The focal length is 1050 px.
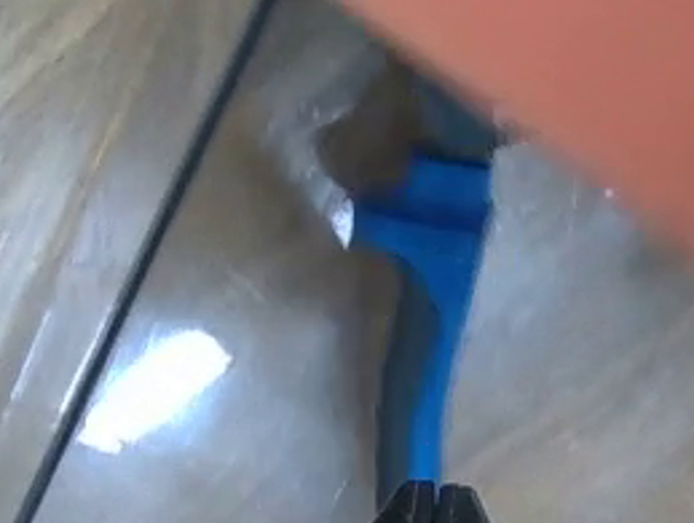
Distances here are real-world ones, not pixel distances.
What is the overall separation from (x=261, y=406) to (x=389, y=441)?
2.4 cm

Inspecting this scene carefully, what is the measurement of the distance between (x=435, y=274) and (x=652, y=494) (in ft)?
0.254

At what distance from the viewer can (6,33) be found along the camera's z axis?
0.159m

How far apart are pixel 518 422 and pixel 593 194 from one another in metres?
0.047

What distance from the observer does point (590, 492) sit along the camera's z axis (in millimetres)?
211

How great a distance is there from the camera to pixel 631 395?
20.4 centimetres

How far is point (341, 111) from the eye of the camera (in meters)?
0.173

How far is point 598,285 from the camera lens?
0.194m

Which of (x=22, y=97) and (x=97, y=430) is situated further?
(x=97, y=430)

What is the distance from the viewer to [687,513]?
0.719ft

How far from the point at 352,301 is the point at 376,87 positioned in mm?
37

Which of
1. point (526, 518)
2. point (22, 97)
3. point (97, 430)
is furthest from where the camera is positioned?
point (526, 518)

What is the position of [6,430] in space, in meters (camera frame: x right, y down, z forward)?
(-0.056, 0.029, 0.181)

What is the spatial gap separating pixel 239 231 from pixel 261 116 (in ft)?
0.063

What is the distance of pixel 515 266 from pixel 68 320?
77 mm

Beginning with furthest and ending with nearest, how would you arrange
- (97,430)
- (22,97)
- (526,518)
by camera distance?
(526,518) > (97,430) > (22,97)

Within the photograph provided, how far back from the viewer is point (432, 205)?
0.178m

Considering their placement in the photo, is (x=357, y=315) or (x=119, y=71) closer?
(x=119, y=71)

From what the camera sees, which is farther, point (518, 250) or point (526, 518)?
point (526, 518)

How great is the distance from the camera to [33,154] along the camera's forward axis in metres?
0.166

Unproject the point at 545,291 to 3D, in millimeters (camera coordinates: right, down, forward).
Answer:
(37, 6, 192)

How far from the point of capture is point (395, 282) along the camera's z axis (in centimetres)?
18.5

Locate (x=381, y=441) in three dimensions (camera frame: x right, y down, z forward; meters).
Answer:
(0.007, 0.034, 0.195)
